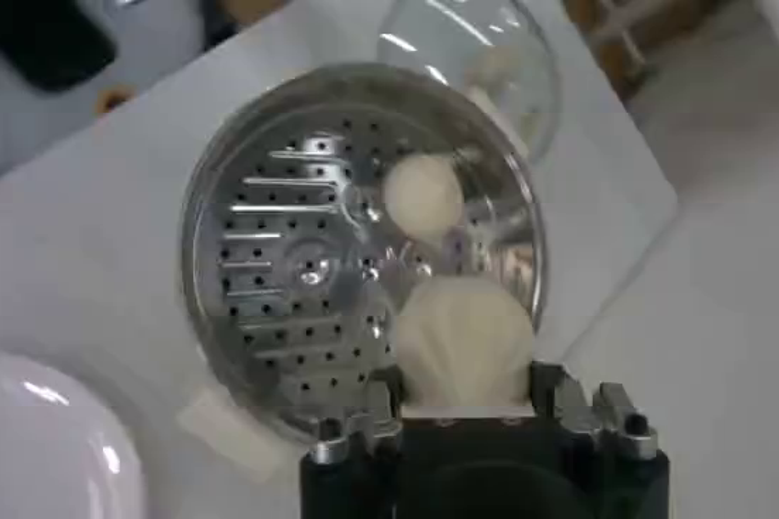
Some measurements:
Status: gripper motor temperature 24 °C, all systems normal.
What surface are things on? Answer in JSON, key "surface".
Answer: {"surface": "white tabletop"}
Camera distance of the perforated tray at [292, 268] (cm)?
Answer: 39.3
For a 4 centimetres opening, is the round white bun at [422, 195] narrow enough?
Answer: Nope
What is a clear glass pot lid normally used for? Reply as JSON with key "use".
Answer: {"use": "covering a pot or pan while cooking"}
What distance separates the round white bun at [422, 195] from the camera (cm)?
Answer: 36.5
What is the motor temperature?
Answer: The gripper motor temperature is 24 °C.
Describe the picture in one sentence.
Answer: A gripper holds a pale, bun-like item over a round metal steamer tray with another pale round item in it, near a clear glass lid and a white plate.
